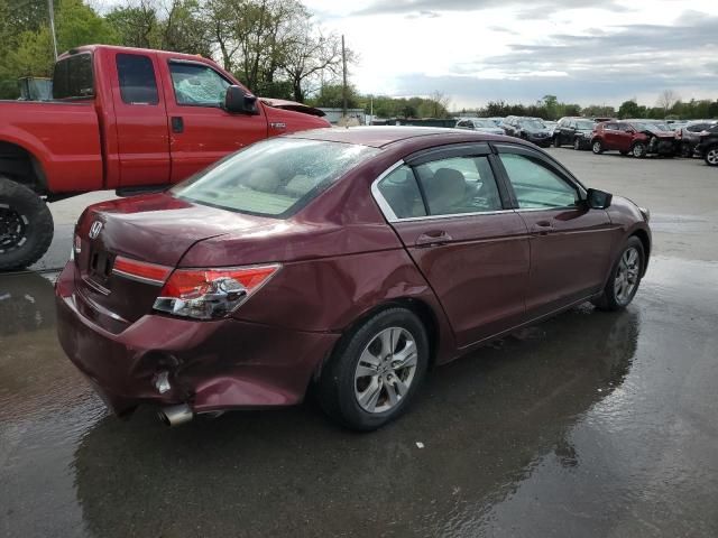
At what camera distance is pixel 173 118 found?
22.6ft

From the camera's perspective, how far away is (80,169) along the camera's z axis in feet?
21.0

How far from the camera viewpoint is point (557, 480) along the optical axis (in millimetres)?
2896

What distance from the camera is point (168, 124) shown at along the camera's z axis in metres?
6.86

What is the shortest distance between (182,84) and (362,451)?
5379mm

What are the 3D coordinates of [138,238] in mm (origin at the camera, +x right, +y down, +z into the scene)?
(-991, -139, 2799)

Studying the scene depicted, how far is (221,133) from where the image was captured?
287 inches

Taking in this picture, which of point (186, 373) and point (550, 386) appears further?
point (550, 386)

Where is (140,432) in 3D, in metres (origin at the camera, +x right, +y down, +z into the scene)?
(-1.13, 0.84, 3.21)

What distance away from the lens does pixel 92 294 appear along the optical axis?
120 inches

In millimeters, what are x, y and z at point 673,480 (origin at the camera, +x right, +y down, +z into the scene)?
(1476, 992, 2920)

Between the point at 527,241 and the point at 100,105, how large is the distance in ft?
15.6

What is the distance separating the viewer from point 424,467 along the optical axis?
2.97 metres

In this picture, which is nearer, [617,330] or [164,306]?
[164,306]

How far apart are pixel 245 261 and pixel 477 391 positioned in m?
1.84

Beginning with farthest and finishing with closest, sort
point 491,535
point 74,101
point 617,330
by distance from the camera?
point 74,101 → point 617,330 → point 491,535

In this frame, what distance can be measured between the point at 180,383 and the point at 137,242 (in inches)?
26.4

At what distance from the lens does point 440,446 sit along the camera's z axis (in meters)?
3.16

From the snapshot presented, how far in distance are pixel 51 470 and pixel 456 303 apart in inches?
86.1

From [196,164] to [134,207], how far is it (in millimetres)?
4095

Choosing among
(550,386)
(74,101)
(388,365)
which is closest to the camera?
(388,365)

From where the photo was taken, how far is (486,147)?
3.94 meters
